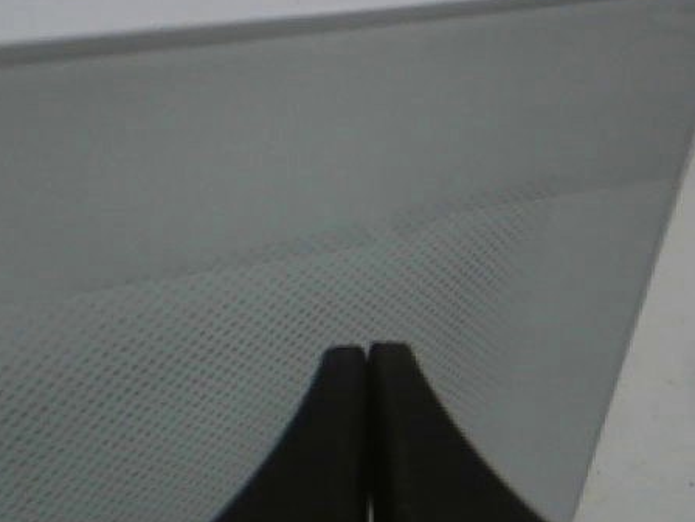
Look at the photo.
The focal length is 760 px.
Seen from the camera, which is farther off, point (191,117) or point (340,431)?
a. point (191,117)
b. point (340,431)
a.
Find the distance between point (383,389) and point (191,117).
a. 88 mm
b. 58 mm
b.
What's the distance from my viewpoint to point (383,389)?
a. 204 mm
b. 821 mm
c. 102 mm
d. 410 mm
c.
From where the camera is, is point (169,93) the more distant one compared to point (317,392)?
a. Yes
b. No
a.
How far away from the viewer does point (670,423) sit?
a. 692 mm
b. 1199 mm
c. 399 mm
c.
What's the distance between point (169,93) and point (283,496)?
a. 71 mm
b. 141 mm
a.
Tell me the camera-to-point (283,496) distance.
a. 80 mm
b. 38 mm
a.
